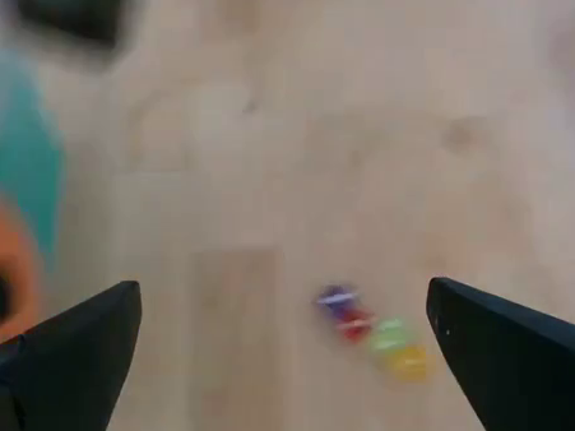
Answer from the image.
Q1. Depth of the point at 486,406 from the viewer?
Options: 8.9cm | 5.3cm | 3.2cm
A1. 8.9cm

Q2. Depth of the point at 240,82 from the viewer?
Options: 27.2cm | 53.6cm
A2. 27.2cm

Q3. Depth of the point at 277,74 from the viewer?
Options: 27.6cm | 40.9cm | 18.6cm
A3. 27.6cm

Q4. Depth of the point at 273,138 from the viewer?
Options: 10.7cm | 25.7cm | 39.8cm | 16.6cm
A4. 25.7cm

